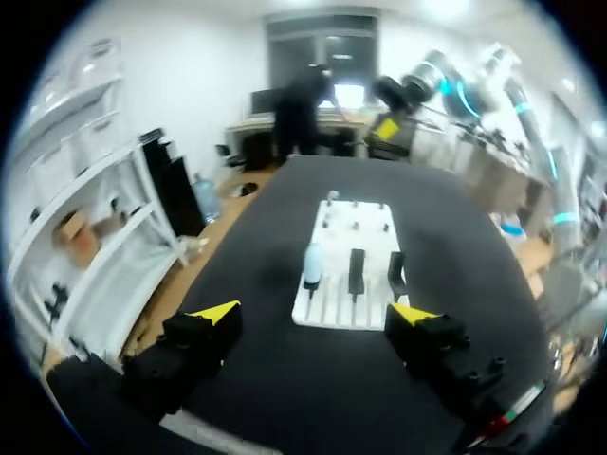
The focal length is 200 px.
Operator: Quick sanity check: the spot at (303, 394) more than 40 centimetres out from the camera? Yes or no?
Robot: no
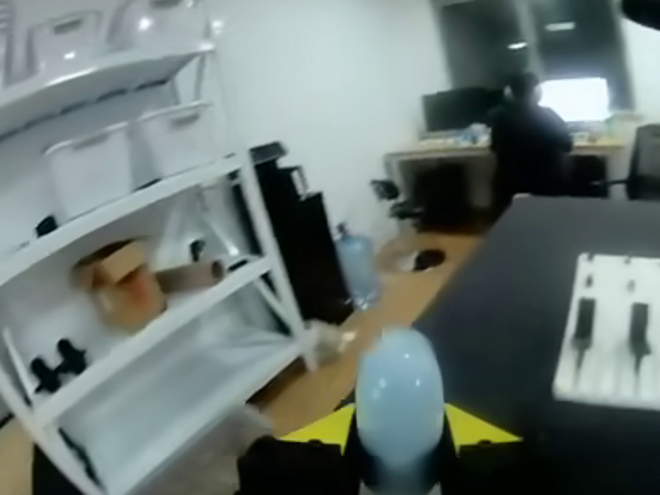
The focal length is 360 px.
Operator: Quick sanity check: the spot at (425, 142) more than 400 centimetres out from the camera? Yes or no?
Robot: no
